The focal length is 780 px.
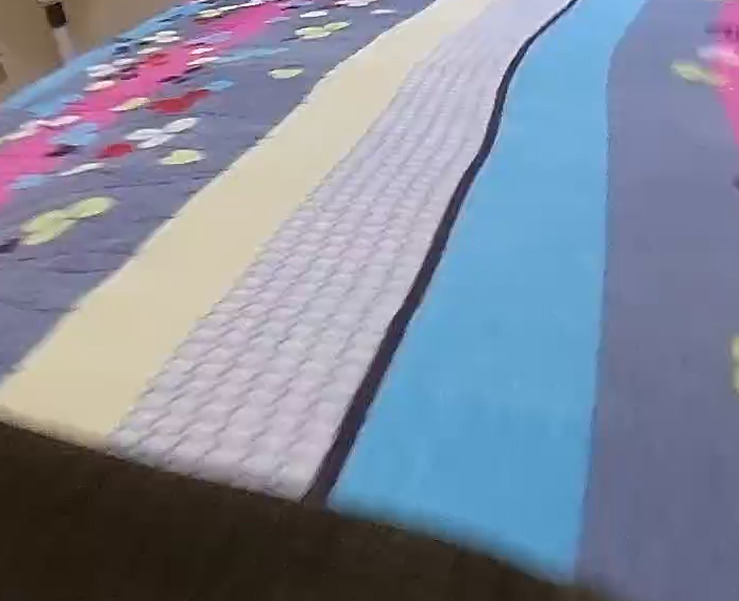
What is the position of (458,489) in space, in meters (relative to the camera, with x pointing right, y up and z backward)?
(0.036, -0.073, -0.304)

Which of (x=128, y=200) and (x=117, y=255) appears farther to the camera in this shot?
(x=128, y=200)

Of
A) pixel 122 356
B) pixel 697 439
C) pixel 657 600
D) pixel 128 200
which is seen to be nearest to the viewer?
pixel 657 600

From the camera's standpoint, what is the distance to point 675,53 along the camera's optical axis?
900 mm

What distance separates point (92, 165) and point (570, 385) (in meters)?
0.508

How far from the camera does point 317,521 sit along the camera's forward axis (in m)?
0.192

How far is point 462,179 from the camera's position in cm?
57.1

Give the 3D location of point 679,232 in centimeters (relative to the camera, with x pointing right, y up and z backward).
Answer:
(20.3, 5.0, -48.8)

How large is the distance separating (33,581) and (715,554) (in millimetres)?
236

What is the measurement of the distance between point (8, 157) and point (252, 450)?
22.72 inches

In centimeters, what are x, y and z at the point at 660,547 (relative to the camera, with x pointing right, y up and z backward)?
(11.1, -8.7, -27.0)

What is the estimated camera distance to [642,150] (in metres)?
0.610

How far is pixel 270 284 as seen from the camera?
0.456 m

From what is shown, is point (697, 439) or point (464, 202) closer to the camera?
point (697, 439)

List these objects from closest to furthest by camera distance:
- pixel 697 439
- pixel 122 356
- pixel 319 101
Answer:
1. pixel 697 439
2. pixel 122 356
3. pixel 319 101

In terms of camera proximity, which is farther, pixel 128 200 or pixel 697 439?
pixel 128 200

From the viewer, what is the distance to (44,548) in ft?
0.627

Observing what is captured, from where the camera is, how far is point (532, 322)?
0.404 metres

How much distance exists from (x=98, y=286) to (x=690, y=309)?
35.4 centimetres

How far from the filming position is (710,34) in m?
1.001

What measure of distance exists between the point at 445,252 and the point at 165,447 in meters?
0.215

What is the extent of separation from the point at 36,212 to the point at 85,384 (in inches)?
10.89

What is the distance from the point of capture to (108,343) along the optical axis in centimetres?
41.8
